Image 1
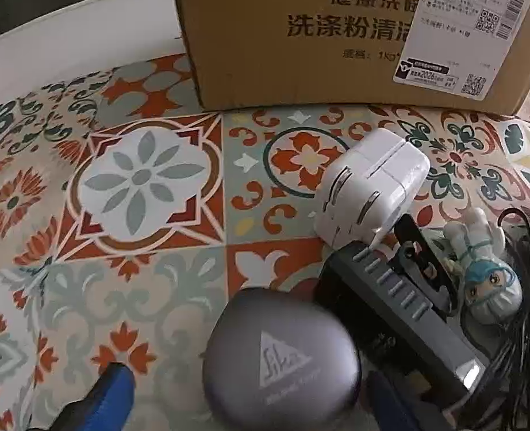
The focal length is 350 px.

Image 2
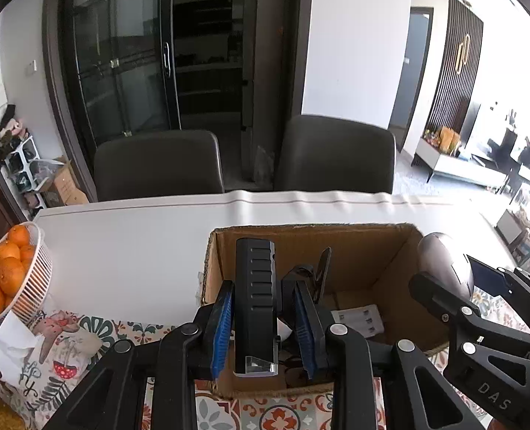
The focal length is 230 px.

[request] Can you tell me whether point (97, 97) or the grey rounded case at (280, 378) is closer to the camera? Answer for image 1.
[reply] The grey rounded case at (280, 378).
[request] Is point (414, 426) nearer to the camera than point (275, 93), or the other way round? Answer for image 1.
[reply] Point (414, 426).
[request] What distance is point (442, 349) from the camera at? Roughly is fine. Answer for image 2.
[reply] 125 millimetres.
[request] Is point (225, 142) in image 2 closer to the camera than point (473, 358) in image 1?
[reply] Nope.
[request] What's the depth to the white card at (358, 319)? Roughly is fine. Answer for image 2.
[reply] 269 millimetres.
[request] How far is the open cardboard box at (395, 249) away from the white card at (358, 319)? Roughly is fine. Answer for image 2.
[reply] 108 millimetres.
